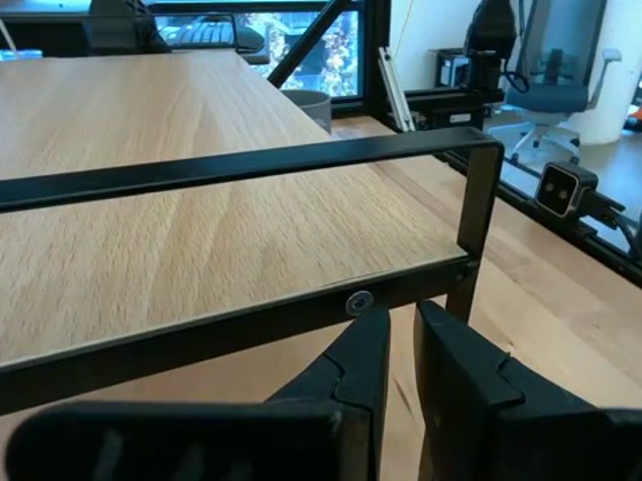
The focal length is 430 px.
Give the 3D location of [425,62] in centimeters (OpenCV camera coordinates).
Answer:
(66.7, -113.2, 269.6)

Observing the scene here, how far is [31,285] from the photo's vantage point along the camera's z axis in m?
0.111

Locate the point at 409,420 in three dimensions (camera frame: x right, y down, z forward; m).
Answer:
(0.050, 0.101, 0.239)

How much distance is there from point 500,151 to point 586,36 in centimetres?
279.5

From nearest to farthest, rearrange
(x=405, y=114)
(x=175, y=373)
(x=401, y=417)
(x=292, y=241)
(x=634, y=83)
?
(x=292, y=241) → (x=401, y=417) → (x=175, y=373) → (x=405, y=114) → (x=634, y=83)

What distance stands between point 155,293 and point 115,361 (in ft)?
0.057

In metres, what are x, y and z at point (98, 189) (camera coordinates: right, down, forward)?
(-0.044, -0.010, 0.091)

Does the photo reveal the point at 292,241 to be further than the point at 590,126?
No

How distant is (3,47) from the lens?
0.767m

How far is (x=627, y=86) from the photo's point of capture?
2.369 metres

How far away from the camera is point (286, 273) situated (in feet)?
0.364

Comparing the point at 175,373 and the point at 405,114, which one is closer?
the point at 175,373

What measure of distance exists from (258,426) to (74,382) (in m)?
0.076

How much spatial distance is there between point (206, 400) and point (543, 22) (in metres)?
2.863

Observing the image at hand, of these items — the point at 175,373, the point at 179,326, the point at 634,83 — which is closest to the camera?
the point at 179,326

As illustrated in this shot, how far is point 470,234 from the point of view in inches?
4.53

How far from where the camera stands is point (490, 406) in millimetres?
59

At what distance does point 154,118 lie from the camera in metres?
0.239

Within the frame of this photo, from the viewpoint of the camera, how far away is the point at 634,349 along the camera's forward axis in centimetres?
27.4

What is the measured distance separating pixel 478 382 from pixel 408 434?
0.618 feet

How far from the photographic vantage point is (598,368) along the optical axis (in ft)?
0.858

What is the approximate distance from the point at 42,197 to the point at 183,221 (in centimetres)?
4.9

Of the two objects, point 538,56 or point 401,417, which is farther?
point 538,56
